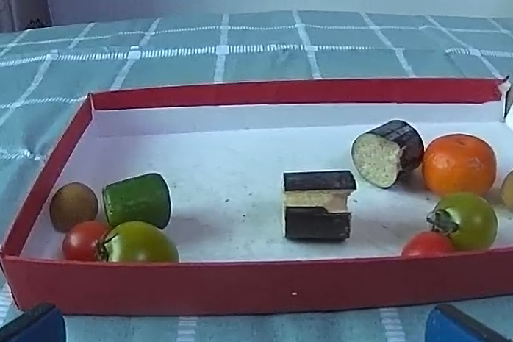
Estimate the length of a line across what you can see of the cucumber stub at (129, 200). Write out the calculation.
Actual span: about 3.4 cm
Edges: (102, 200), (170, 200)
Apparent span = 170 - 102 = 68 px
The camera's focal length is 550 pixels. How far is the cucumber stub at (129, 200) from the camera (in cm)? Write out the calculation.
Depth = focal length * actual span / apparent span = 550 * 3.4 / 68 = 27.5 cm
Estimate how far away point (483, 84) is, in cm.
38.5
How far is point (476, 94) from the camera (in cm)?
38.6
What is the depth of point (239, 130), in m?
0.39
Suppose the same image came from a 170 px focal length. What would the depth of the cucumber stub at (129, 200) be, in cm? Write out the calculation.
Depth = focal length * actual span / apparent span = 170 * 3.4 / 68 = 8.5 cm
